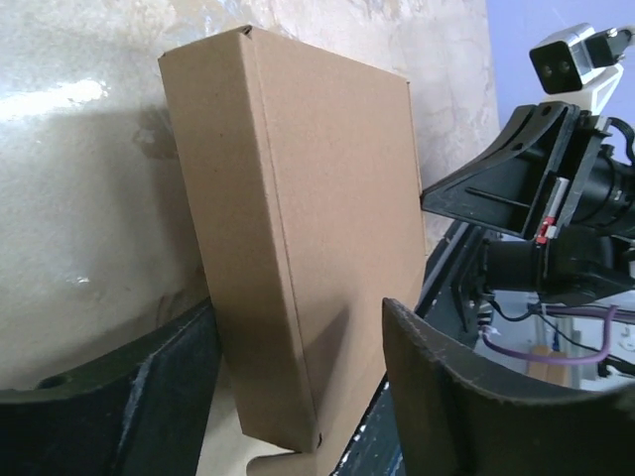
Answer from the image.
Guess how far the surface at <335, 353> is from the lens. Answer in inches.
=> 5.8 inches
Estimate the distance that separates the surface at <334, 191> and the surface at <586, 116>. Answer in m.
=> 0.223 meters
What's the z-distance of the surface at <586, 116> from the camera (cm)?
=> 26.5 centimeters
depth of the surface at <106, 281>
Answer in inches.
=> 5.4 inches
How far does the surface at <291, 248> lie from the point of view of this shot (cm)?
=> 12.0 centimeters
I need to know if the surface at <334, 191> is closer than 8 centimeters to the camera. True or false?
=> false
